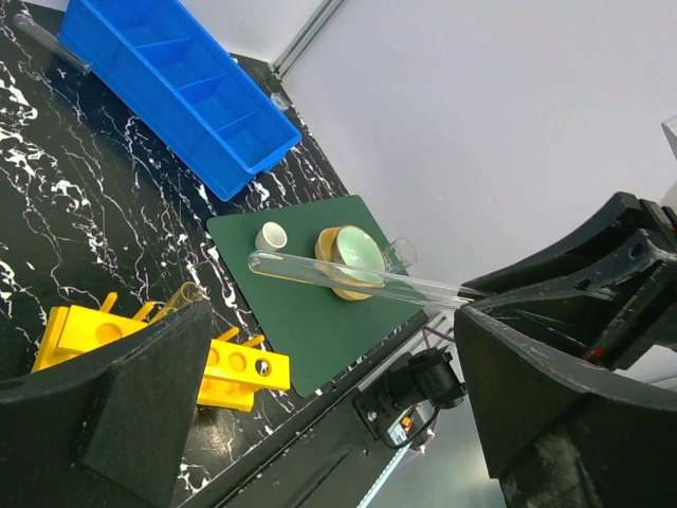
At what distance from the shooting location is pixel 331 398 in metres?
0.618

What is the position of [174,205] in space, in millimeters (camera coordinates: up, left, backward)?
(75, 239, -592)

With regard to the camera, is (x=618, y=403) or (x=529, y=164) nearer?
(x=618, y=403)

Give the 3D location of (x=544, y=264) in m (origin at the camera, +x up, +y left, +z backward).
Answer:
(-0.004, -0.134, -0.270)

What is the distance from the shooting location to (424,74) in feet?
2.842

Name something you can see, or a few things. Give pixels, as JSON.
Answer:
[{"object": "long glass tube", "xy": [339, 273]}]

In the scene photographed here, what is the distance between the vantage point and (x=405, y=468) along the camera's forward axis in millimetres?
643

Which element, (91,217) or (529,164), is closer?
(91,217)

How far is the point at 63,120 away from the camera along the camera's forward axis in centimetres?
53.7

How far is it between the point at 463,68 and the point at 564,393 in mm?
872

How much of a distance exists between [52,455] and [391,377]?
65.4 centimetres

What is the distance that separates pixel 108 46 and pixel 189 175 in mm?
202

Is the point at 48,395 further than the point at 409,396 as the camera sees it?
No

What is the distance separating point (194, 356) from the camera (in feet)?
0.419

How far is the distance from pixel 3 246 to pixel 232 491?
1.160ft

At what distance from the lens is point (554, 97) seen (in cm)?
74.6

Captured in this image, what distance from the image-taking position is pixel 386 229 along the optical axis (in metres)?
0.984

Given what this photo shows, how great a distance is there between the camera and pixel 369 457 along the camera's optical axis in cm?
60.4
